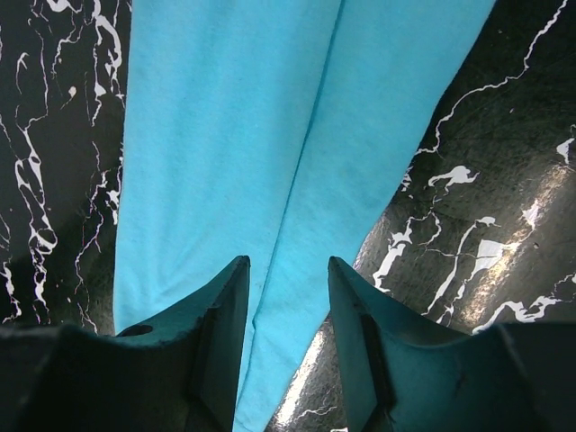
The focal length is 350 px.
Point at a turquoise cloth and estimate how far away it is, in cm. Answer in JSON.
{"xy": [279, 114], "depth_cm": 18.6}
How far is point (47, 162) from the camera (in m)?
0.248
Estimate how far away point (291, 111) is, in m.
0.183
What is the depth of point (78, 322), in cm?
30.6
